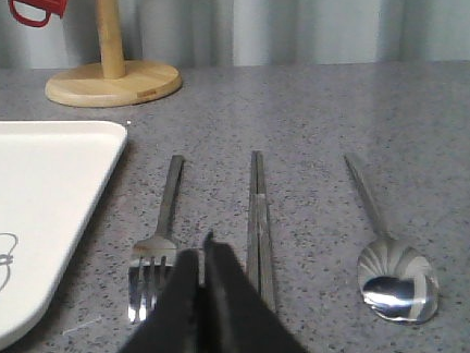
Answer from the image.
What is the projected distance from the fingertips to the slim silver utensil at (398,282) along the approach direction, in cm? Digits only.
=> 11.8
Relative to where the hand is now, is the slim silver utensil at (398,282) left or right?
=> right
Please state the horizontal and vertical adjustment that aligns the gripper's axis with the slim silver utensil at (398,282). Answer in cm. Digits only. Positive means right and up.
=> 9.2, -8.2
